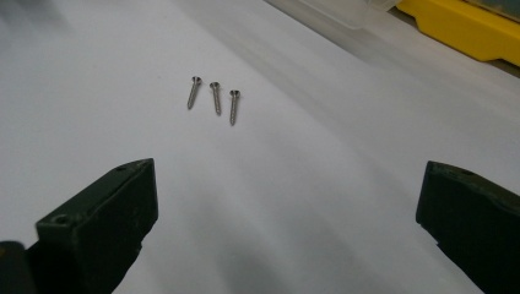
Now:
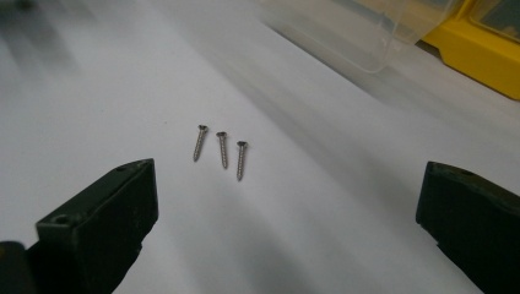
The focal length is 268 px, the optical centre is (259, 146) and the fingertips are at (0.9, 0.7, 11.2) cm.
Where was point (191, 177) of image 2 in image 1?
[185, 123]
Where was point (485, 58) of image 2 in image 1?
[455, 22]
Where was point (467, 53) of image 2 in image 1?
[440, 18]
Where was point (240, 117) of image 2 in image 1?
[232, 71]
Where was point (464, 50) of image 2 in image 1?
[436, 16]
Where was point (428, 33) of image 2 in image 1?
[402, 1]
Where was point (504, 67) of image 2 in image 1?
[472, 30]
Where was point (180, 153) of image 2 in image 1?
[174, 104]
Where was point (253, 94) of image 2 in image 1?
[244, 52]
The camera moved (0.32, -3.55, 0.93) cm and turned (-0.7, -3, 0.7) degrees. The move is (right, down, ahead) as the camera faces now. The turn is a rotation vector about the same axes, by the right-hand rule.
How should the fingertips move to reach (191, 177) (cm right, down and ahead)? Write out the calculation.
Match in image 1: (185, 123)
Lens distortion: small
With the camera's turn undone = (185, 123) rotated by (0.7, 3, -0.7) degrees = (200, 121)
Parallax in y = 121 - 177 = -56 px
Pixels from centre = 121 - 146 = -25 px
Depth = (focal length * move down - pixels from centre * move ahead) / parallax = (268 * (-3.55) - (-25) * 0.93) / (-56) = (-951.4 - (-23.25)) / (-56) = -928.15 / (-56) = 16.6 cm
Right of the camera = (x - centre x) * depth / focal length = (191 - 259) * 16.6 / 268 = -4.2 cm
Down from the camera = (y - centre y) * depth / focal length = (177 - 146) * 16.6 / 268 = 1.9 cm
Offset = (right, down, depth) - fingertips = (-4.2, 1.9, 16.6) - (0.9, 0.7, 11.2) = (-5.1, 1.2, 5.4) cm
Is that point where the fingertips would close? no
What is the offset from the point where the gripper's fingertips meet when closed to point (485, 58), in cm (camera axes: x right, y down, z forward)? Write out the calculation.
Match in image 1: (455, 22)
Lens distortion: small
With the camera's turn undone = (455, 22) rotated by (0.7, 3, -0.7) degrees = (477, 10)
Parallax in y = 10 - 58 = -48 px
Pixels from centre = 10 - 146 = -136 px
Depth = (focal length * move down - pixels from centre * move ahead) / parallax = (268 * (-3.55) - (-136) * 0.93) / (-48) = (-951.4 - (-126.48)) / (-48) = -824.92 / (-48) = 17.2 cm
Right of the camera: about 14.7 cm
Down from the camera: about -5.8 cm
Offset = (right, down, depth) - fingertips = (14.7, -5.8, 17.2) - (0.9, 0.7, 11.2) = (13.8, -6.5, 6.0) cm
Is that point where the fingertips would close? no
